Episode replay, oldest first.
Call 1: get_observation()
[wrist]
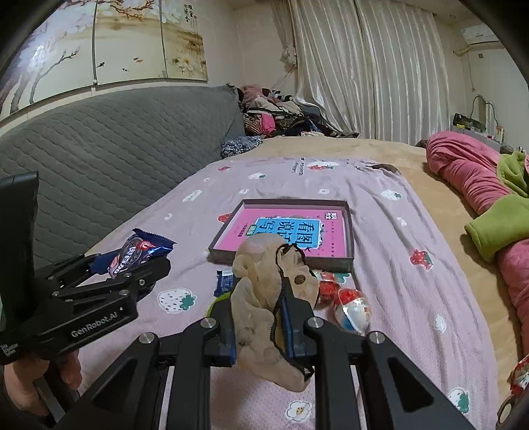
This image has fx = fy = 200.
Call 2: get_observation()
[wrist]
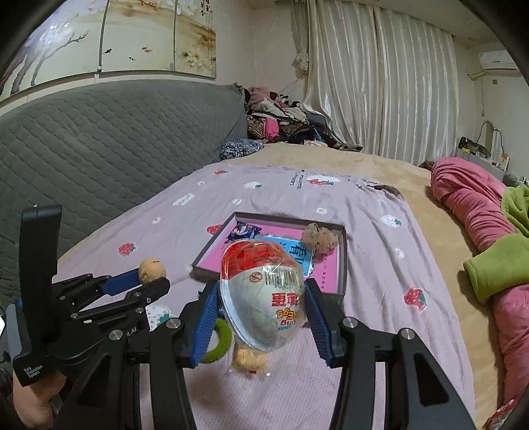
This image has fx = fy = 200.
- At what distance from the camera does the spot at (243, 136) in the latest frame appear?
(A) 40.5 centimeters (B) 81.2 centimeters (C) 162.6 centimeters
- (C) 162.6 centimeters
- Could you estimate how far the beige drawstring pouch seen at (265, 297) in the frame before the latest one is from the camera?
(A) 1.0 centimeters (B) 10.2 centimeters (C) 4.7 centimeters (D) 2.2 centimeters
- (B) 10.2 centimeters
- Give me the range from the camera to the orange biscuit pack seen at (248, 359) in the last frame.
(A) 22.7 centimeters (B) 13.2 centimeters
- (A) 22.7 centimeters
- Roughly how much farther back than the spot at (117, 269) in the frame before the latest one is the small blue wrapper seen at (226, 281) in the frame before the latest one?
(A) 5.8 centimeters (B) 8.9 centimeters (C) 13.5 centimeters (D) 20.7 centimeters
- (D) 20.7 centimeters
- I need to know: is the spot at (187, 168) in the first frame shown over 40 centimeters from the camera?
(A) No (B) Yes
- (B) Yes
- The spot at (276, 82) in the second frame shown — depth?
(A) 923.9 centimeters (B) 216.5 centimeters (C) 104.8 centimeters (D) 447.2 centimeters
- (B) 216.5 centimeters
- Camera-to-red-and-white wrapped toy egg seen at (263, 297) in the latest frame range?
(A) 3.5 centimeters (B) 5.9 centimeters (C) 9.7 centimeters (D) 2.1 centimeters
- (C) 9.7 centimeters
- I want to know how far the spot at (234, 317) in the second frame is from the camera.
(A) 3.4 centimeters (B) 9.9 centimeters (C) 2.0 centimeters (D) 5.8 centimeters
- (B) 9.9 centimeters
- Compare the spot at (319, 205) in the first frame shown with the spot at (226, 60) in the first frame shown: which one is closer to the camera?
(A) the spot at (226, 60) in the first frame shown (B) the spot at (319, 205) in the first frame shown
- (B) the spot at (319, 205) in the first frame shown
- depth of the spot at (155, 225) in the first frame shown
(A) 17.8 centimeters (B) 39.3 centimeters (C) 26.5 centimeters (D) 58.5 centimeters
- (D) 58.5 centimeters
